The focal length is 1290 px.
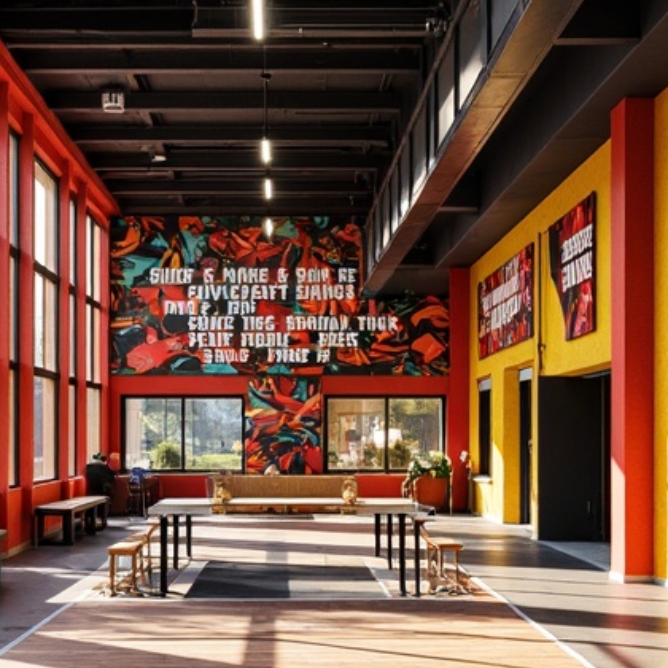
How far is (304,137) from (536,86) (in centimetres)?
537

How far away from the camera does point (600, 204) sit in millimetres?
12887

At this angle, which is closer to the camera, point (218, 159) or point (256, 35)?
point (256, 35)

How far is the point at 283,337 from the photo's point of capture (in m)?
23.9

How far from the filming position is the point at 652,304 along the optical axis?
11409mm

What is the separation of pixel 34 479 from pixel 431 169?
24.0ft

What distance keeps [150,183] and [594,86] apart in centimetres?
1216

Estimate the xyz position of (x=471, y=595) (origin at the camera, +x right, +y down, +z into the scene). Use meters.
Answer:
(1.14, 2.18, 10.84)

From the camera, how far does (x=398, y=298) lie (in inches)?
957

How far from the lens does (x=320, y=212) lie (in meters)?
23.5

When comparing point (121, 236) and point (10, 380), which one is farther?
point (121, 236)

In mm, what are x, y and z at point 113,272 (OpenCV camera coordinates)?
(-4099, -1138, 23808)

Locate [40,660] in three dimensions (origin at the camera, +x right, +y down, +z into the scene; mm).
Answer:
(-1752, 1949, 7627)

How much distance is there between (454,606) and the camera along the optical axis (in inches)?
401

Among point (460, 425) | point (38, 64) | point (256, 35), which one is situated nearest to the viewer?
point (256, 35)

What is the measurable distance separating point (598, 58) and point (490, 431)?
10860mm

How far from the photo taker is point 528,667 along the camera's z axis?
24.5ft

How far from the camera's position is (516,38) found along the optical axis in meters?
8.38

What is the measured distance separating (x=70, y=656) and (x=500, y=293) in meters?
12.4

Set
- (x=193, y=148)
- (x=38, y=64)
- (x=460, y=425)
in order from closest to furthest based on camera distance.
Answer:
(x=38, y=64), (x=193, y=148), (x=460, y=425)

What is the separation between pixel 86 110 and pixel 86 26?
333cm

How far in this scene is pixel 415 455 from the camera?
2398 centimetres
